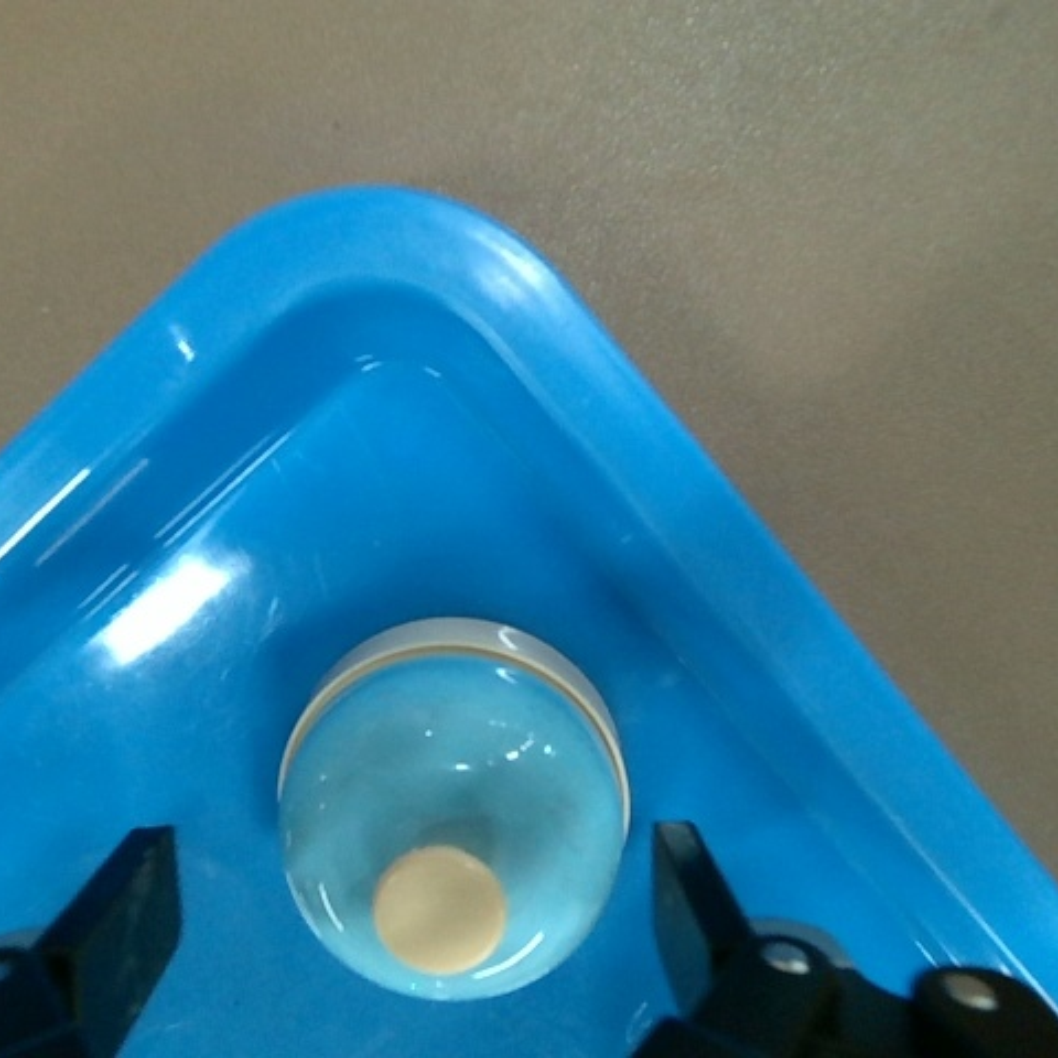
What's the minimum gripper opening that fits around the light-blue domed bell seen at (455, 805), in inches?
I'd estimate 2.3 inches.
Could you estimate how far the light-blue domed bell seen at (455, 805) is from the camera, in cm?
The depth is 12.9 centimetres.
